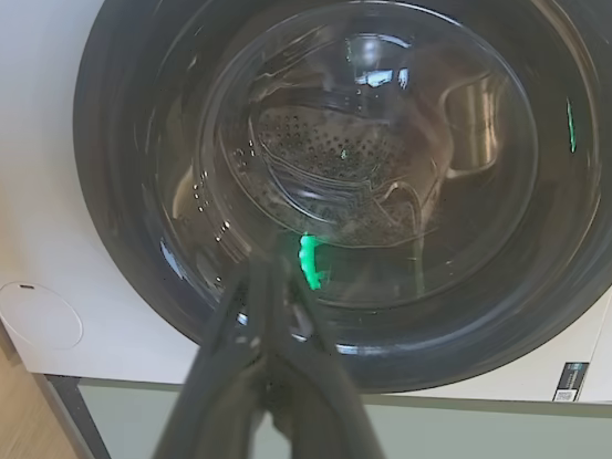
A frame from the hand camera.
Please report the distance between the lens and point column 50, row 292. 62.5 centimetres.
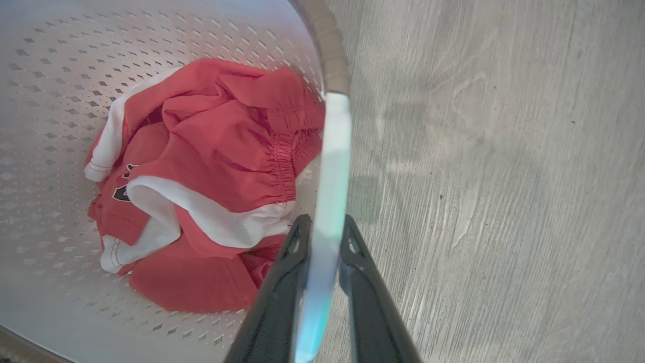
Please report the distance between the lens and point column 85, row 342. 15.7 centimetres.
